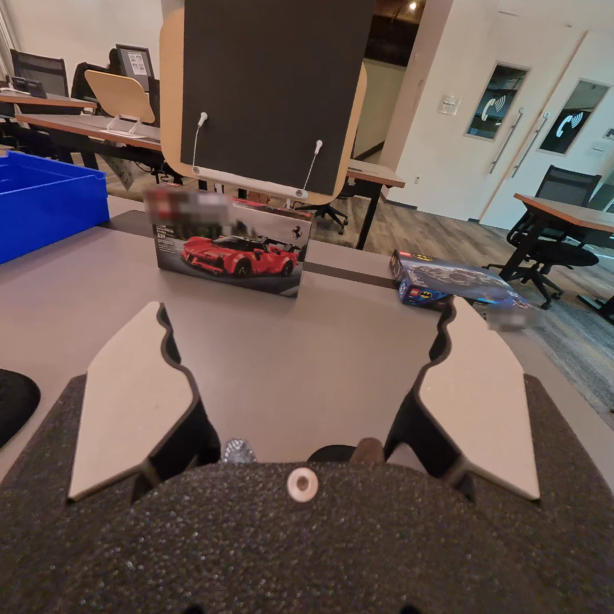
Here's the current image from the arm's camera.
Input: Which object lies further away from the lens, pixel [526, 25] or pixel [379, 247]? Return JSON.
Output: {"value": "pixel [526, 25]"}
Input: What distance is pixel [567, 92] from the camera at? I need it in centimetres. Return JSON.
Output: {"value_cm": 346}
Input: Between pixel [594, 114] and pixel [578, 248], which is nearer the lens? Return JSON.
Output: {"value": "pixel [578, 248]"}
